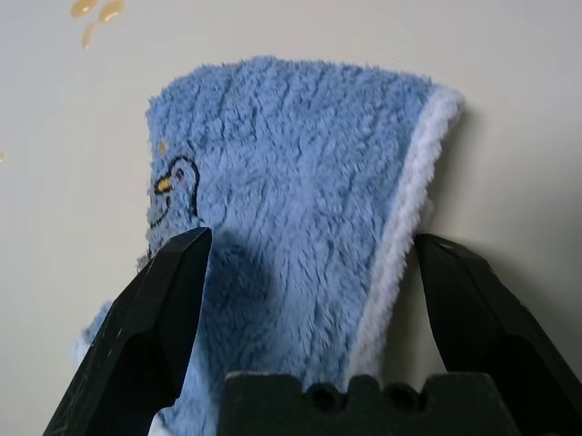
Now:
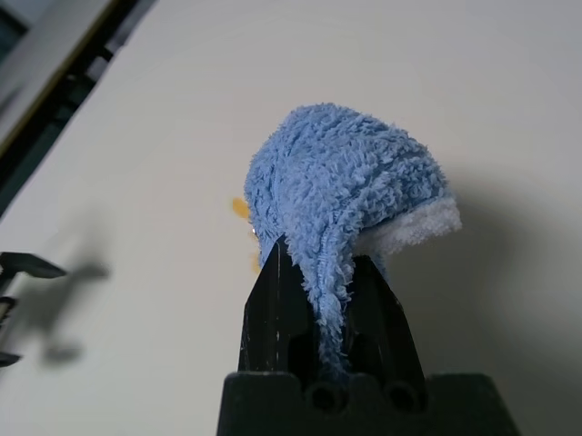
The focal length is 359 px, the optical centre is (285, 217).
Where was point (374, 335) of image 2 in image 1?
on the gripper
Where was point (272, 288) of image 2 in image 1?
on the gripper
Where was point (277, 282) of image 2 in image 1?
on the gripper
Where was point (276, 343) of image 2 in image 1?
on the gripper
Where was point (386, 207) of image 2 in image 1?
moved
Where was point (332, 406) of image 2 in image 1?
on the gripper
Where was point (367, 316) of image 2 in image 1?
on the gripper
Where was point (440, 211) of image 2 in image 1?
moved
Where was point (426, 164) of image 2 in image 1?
moved
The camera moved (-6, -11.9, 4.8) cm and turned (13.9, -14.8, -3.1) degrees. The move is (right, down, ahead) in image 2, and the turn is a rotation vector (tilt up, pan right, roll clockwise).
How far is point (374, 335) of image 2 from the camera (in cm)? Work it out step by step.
Match in image 1: it moves with the camera, so can't triangulate
Depth by eye: about 7.6 cm
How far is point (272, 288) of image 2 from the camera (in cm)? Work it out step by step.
Match in image 1: it moves with the camera, so can't triangulate
Depth by eye: about 8.8 cm
